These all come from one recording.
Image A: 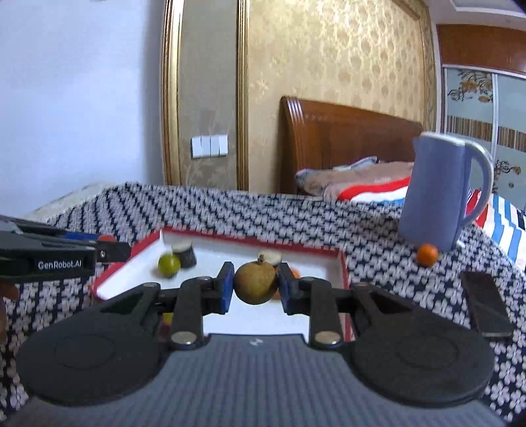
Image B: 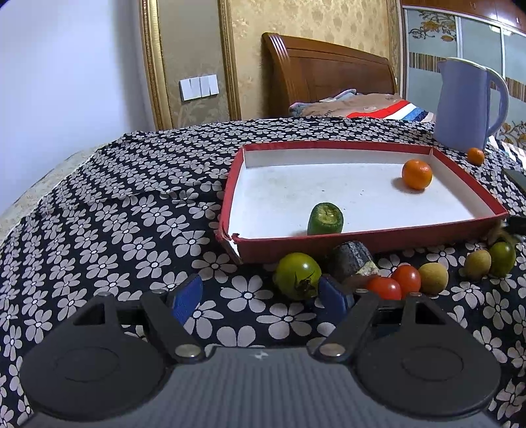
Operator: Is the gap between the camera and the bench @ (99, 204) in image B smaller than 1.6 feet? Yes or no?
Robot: Yes
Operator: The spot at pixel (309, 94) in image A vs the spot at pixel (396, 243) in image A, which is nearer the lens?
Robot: The spot at pixel (396, 243) in image A
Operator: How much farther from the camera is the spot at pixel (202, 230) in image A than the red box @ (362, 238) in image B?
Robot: 1.1 feet
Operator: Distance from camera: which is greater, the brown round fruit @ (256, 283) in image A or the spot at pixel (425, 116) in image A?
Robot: The spot at pixel (425, 116) in image A
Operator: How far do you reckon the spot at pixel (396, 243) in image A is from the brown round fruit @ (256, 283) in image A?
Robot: 1.4 feet
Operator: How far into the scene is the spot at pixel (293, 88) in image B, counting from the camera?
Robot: 3.7 feet
